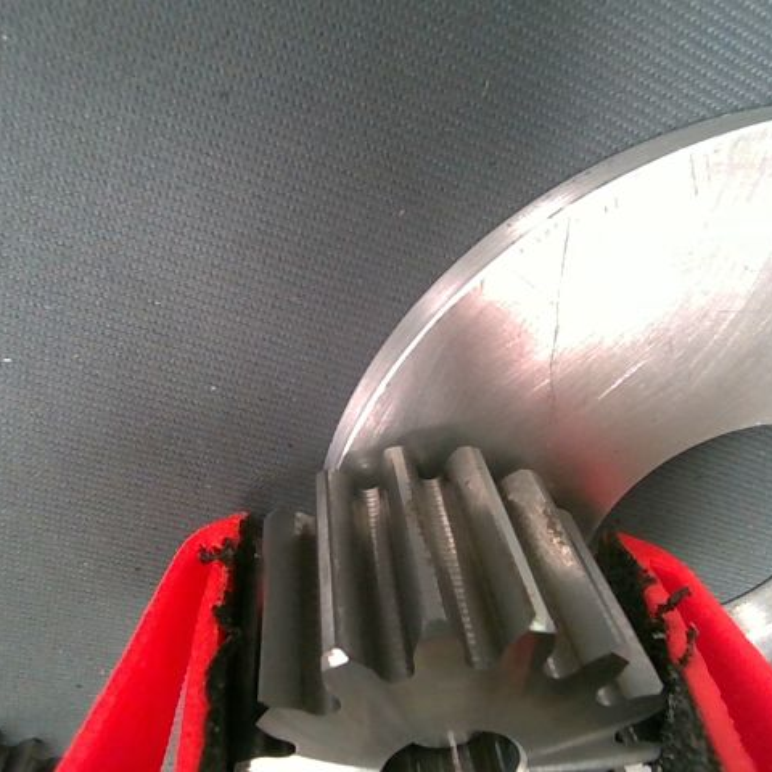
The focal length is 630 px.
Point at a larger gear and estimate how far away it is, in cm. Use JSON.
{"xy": [441, 610], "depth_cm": 6.3}
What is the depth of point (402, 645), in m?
0.065
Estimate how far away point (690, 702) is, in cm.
6.6
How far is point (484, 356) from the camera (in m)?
0.085
